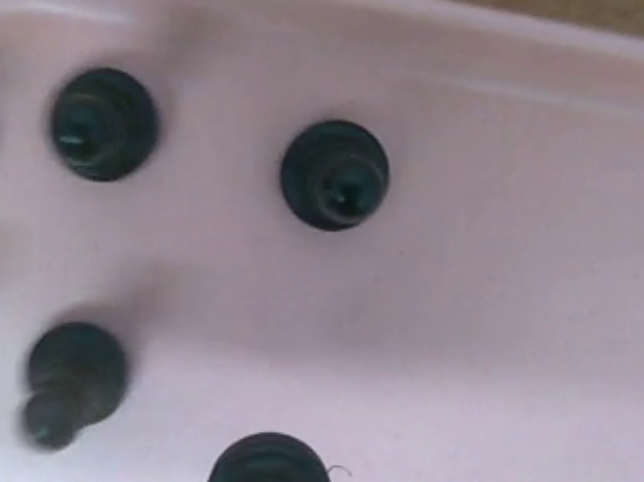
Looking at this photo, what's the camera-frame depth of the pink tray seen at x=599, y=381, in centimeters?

12.9

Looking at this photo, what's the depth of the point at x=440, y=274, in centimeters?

12.3

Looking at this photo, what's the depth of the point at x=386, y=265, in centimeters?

12.2

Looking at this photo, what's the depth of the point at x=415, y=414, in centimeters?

12.7

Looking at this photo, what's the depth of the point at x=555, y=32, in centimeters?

10.7

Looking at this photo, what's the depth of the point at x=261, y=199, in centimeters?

11.8

